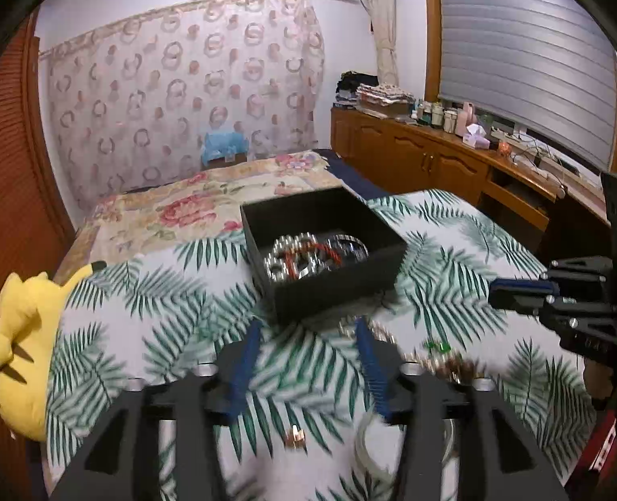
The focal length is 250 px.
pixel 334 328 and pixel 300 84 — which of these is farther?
pixel 300 84

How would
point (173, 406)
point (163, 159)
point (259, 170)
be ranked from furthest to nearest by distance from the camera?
point (163, 159) > point (259, 170) > point (173, 406)

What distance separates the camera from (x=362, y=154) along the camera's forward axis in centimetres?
185.0

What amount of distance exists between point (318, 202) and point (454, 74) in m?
1.879

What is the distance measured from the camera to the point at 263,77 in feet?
5.277

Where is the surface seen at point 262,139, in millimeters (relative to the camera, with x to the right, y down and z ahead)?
(-381, -933, 1909)

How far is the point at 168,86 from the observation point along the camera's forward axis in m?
1.334

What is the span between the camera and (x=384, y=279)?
22.9 cm

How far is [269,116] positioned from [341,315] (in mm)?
2014

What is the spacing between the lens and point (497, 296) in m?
0.137

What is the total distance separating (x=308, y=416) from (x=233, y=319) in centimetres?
11.0

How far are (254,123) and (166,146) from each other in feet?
2.409

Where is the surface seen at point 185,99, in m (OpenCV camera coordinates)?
(-0.930, -1.158, 1.459)

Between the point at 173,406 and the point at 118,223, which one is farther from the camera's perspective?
the point at 118,223

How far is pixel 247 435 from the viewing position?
136 millimetres

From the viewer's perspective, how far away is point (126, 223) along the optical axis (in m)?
0.902

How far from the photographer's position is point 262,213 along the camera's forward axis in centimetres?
27.4
